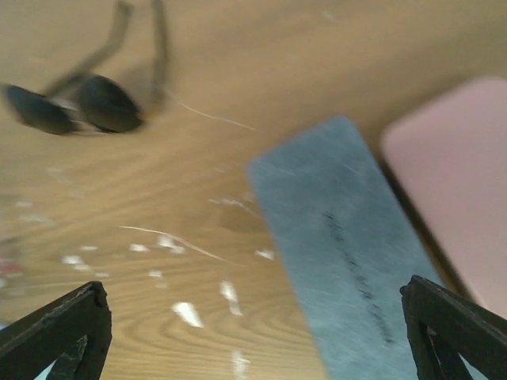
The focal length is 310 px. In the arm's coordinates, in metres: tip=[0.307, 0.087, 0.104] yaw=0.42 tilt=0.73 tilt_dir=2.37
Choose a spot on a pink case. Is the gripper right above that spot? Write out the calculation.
Pink case: pixel (444, 150)
Where the gripper would land: (296, 281)
Offset right in the picture ~ 0.073 m
Offset up in the picture ~ 0.060 m
Picture right, in the arm's axes = (cos(yaw), sin(yaw)) = (cos(0.42), sin(0.42)) = (0.913, 0.408)
Picture up, in the arm's axes = (-sin(yaw), cos(yaw)) = (-0.408, 0.913)
Move = offset right * picture right + offset up * picture up = 0.073 * (0.913, 0.408) + 0.060 * (-0.408, 0.913) = (0.042, 0.085) m
Target = tip + move = (0.307, 0.087) + (0.042, 0.085) = (0.349, 0.172) m
Distance to move = sqrt(0.042**2 + 0.085**2) = 0.095 m
Lined up (within 0.02 m)? 0.095 >= 0.02, so no
